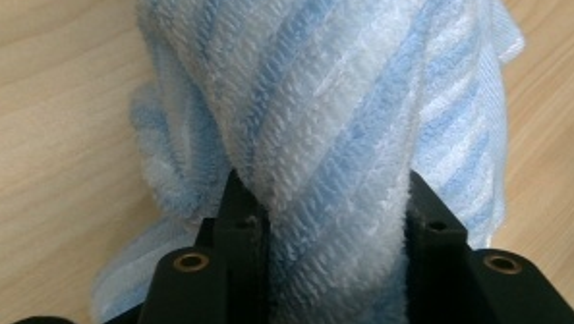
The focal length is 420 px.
Prompt: Identify the one closer to the camera: the point at (x=51, y=126) or the point at (x=497, y=313).
Response: the point at (x=497, y=313)

Prompt: If you measured straight from the towel at (x=329, y=103) to the point at (x=244, y=174) with a ruler, what would you get, in centimetres?
Response: around 2.3 centimetres

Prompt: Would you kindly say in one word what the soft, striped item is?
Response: Towel

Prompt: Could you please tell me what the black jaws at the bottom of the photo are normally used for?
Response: Gripping and holding objects

Prompt: What is the true 3D distance from the point at (x=51, y=126) to the point at (x=497, y=313), in centimetres?
Response: around 16.1 centimetres

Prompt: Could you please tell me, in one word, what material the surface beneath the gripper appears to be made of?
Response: Wood

